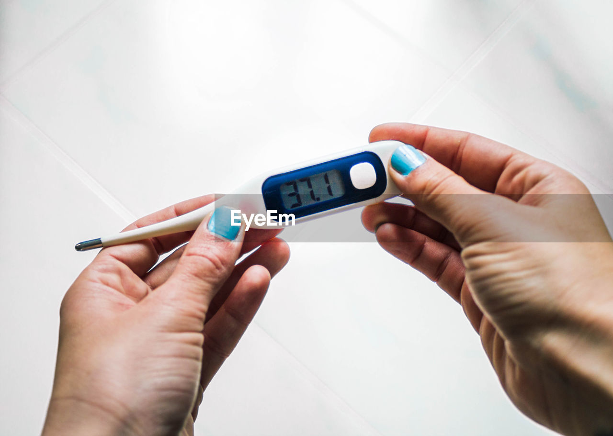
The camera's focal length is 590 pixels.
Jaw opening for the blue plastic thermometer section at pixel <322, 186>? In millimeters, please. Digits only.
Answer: 17
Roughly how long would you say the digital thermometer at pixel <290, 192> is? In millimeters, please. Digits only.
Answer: 127
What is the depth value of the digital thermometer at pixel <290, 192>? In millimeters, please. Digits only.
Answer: 218
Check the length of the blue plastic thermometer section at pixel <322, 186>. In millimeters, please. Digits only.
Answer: 46
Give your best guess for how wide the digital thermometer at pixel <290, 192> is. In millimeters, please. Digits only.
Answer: 21
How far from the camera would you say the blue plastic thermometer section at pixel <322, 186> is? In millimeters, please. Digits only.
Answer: 218
